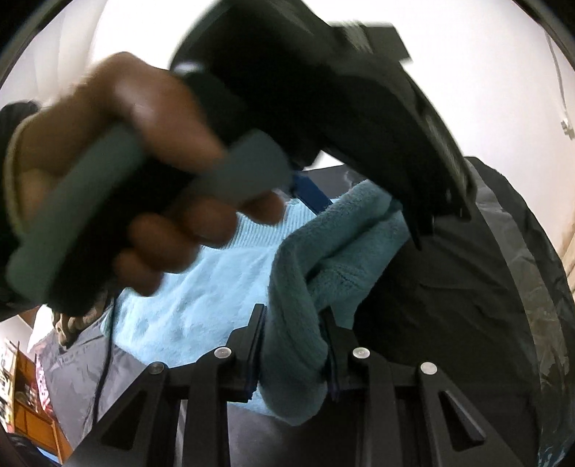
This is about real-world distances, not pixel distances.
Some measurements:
Query: I'm wondering how far point [157, 349] is from point [293, 323]. Roughly is fine. Answer in a sentence.
Result: Between point [293, 323] and point [157, 349], the distance is 9in.
Query: Could you estimate how far point [457, 115] is from the camera? Roughly is fine. Answer in a sentence.
Result: The range from the camera to point [457, 115] is 20in.
Query: how much deeper in the frame is point [157, 349] than point [238, 349]
Roughly is fine. Answer in a sentence.
Result: Behind point [238, 349], at a greater camera distance, sits point [157, 349], by 5in.
Query: Distance between point [457, 115] and point [238, 349] please
Roughly is fine. Answer in a sentence.
Result: Measured point to point, point [457, 115] and point [238, 349] are 33in apart.
Query: Point [294, 439]: how much farther than point [259, 90]? Roughly is fine. Answer in a sentence.
Result: From the camera, point [294, 439] is more distant than point [259, 90] by 2in.
Query: Distance of point [293, 323] from the lens? Roughly is fine. Answer in a sentence.
Result: The range from the camera to point [293, 323] is 4in.
